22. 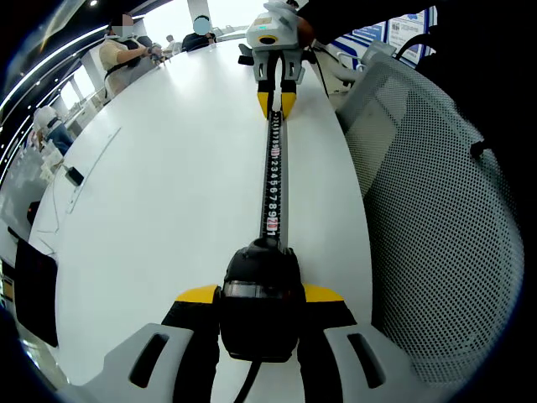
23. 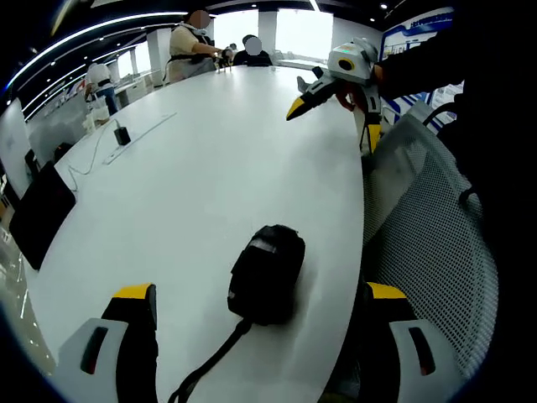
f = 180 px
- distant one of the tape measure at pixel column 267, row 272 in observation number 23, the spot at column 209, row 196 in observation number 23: The spot at column 209, row 196 in observation number 23
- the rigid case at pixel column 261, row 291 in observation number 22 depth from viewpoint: 0.084 m
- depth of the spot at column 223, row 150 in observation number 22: 0.263 m
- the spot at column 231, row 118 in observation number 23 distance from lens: 0.466 m
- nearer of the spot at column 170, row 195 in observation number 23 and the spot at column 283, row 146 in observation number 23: The spot at column 170, row 195 in observation number 23
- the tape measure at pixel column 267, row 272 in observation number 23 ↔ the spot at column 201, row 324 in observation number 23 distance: 0.118 m
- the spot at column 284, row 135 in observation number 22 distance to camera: 0.264 m
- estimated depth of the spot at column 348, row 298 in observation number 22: 0.148 m
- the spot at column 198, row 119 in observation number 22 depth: 0.324 m
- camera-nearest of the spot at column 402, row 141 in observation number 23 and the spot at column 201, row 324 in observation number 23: The spot at column 201, row 324 in observation number 23
